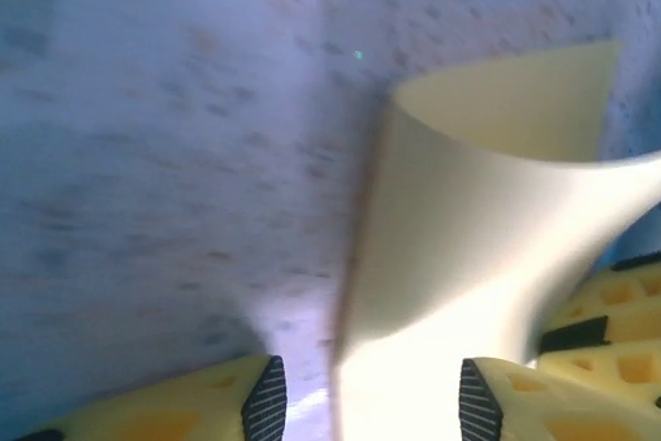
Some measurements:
The side-to-side move that centers the gripper on the paper at pixel [493, 207] is 1 in right.
In the wrist camera frame, the gripper points at the paper at pixel [493, 207] by going up.
